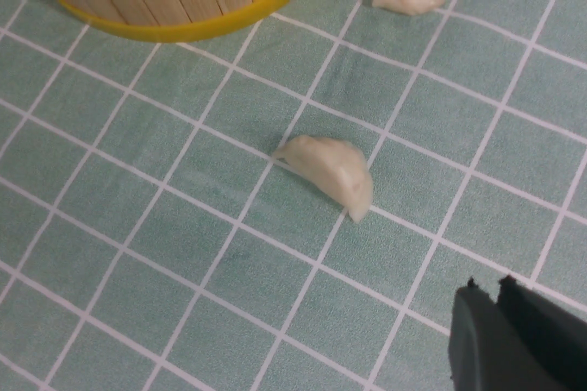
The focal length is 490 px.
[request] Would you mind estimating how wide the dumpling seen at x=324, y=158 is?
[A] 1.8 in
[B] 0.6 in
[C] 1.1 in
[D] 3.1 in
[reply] C
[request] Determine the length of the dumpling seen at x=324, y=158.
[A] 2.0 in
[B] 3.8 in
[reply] A
